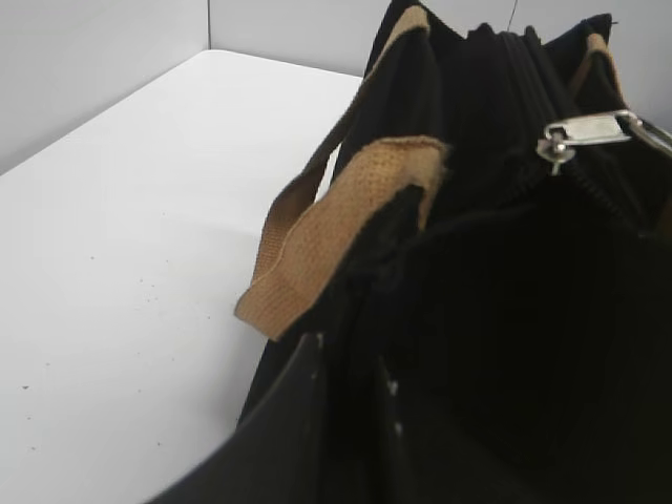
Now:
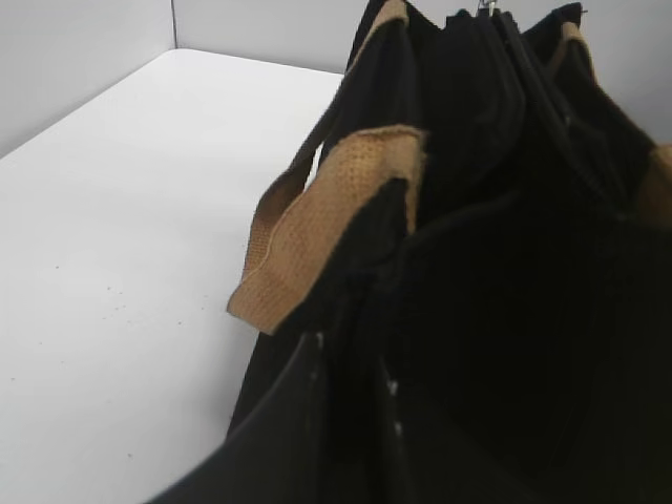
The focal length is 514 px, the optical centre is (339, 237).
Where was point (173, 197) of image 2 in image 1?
[195, 196]
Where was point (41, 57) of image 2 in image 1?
[77, 52]
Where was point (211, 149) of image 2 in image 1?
[236, 150]
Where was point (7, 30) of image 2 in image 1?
[46, 24]
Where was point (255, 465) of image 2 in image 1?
on the gripper
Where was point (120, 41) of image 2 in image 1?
[154, 39]
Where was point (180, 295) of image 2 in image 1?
[194, 294]
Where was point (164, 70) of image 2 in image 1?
[195, 70]
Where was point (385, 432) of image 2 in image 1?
on the gripper
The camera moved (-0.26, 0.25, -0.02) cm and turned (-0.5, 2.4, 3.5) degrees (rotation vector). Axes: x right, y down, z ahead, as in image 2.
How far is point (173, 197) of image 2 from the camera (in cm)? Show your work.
Same point in image 1: (195, 196)
Lens distortion: small
With the camera's turn undone = (195, 196) rotated by (0.5, -2.4, -3.5) degrees = (169, 201)
Parallax in x = 169 − 173 = -4 px, too small to triangulate
Estimated depth ≈ 34.3 cm
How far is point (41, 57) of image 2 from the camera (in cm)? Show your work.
Same point in image 1: (77, 52)
Lens distortion: small
With the camera's turn undone = (77, 52) rotated by (0.5, -2.4, -3.5) degrees = (37, 60)
Parallax in x = 37 − 41 = -4 px, too small to triangulate
Estimated depth ≈ 40.6 cm
